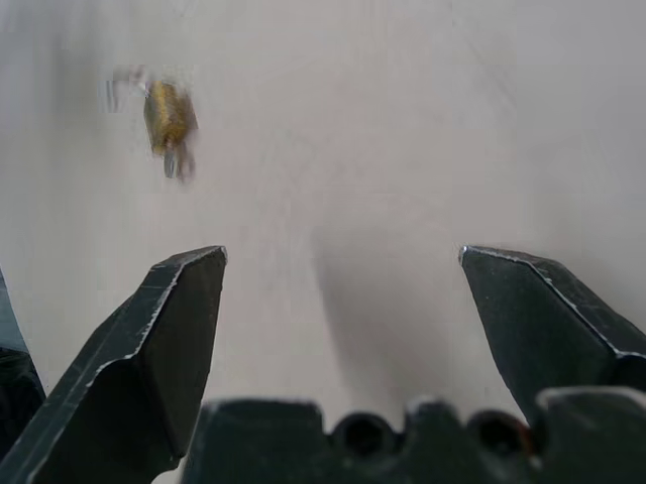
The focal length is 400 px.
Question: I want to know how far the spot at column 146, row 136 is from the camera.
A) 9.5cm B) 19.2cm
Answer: B

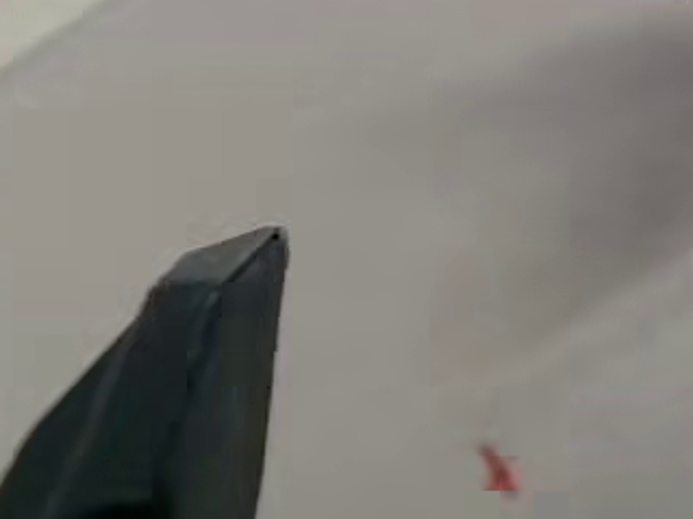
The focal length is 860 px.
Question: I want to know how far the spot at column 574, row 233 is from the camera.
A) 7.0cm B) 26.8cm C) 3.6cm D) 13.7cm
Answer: B

